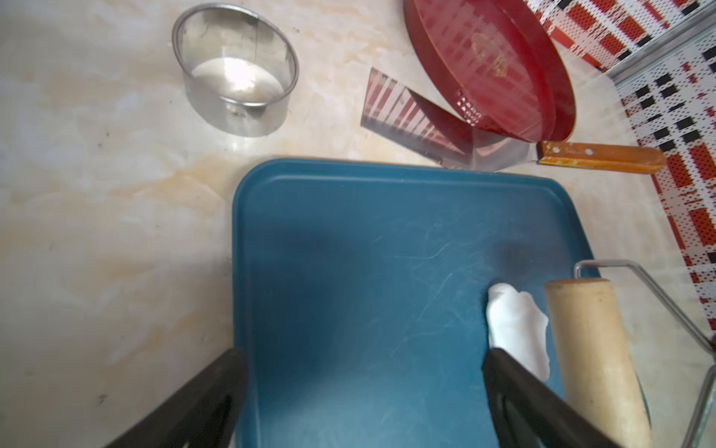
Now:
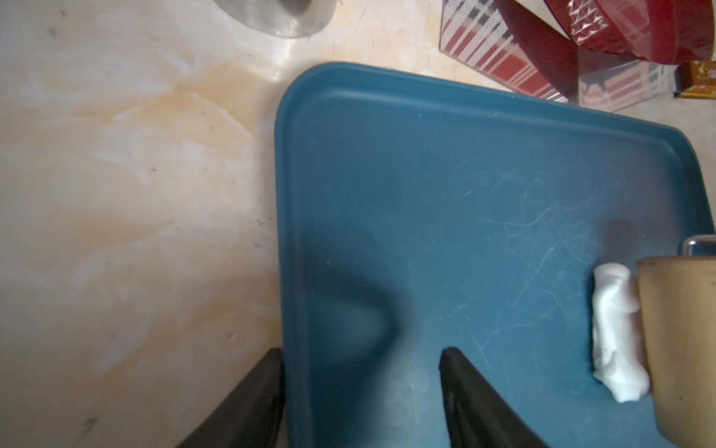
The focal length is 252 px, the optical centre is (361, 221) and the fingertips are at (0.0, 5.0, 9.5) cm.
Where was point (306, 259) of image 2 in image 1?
[253, 288]
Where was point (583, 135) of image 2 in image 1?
[476, 189]
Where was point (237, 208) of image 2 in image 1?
[212, 249]
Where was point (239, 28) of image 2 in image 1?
[219, 133]
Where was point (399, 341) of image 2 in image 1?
[325, 347]
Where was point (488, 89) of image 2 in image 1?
[393, 165]
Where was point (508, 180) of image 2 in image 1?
[412, 226]
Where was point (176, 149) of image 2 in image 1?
[173, 212]
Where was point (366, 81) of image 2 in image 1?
[300, 168]
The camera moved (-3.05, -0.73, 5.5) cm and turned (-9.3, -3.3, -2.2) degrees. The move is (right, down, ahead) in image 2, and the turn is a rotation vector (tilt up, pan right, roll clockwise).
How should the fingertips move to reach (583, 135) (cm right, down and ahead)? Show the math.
Same point in image 1: (476, 189)
Lens distortion: small
Corrected for the turn = (476, 189) rotated by (9.3, 3.3, 2.2) degrees = (500, 150)
Parallax in x = 500 - 583 = -83 px
Pixels from centre = 500 - 361 = 139 px
Depth = (focal length · move right - pixels from centre · move ahead) / parallax = (252 · (-3.05) - 139 · 5.5) / (-83) = (-768.6 - 764.5) / (-83) = -1533.1 / (-83) = 18.5 cm
Right of the camera ≈ 16.4 cm
Down from the camera ≈ -5.9 cm
Offset = (right, down, depth) - fingertips = (16.4, -5.9, 18.5) - (0.0, 5.0, 9.5) = (16.4, -10.9, 9.0) cm
Between the fingers? no
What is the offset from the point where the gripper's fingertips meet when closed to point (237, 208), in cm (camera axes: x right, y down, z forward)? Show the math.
Same point in image 1: (212, 249)
Lens distortion: small
Corrected for the turn = (212, 249) rotated by (9.3, 3.3, 2.2) degrees = (231, 202)
Parallax in x = 231 - 237 = -6 px, too small to triangulate
Depth by eye ≈ 10.2 cm
Right of the camera = (x - centre x) · depth / focal length = (237 - 361) · 10.2 / 252 = -5.0 cm
Down from the camera = (y - centre y) · depth / focal length = (208 - 221) · 10.2 / 252 = -0.5 cm
Offset = (right, down, depth) - fingertips = (-5.0, -0.5, 10.2) - (0.0, 5.0, 9.5) = (-5.0, -5.5, 0.7) cm
Between the fingers? no
